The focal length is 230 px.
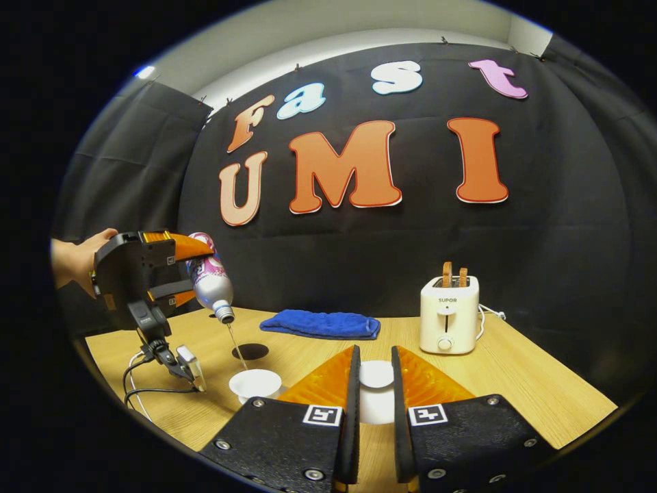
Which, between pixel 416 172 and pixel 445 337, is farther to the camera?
pixel 416 172

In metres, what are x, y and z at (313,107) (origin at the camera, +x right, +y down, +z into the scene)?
(-0.098, -0.650, 0.742)

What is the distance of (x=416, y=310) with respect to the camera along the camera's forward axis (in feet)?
1.988

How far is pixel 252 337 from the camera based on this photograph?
586mm

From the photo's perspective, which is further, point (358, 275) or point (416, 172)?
point (358, 275)

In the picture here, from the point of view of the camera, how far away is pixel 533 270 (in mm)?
392

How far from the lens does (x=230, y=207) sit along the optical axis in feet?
2.977

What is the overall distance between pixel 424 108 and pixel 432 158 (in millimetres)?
225

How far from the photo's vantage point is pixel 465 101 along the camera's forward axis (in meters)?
0.444

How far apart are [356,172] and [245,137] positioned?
71.4 centimetres

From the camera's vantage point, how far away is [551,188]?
0.330 meters

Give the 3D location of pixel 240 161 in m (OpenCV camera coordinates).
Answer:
(-0.439, -0.448, 0.915)

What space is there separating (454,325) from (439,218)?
0.329 meters

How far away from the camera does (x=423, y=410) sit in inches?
2.26

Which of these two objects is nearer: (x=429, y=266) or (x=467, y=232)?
(x=467, y=232)

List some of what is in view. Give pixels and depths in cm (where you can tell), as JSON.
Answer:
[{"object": "white teacup lid", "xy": [377, 372]}, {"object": "bottle", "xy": [209, 284], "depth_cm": 26.2}, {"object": "folded blue towel", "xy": [319, 324], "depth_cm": 61.3}, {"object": "cream toaster", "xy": [449, 315], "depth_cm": 33.8}, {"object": "wooden table", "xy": [535, 390]}, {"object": "round dark coaster", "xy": [250, 352], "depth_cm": 47.9}]

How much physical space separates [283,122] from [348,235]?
2.178 ft

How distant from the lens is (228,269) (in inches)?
35.87
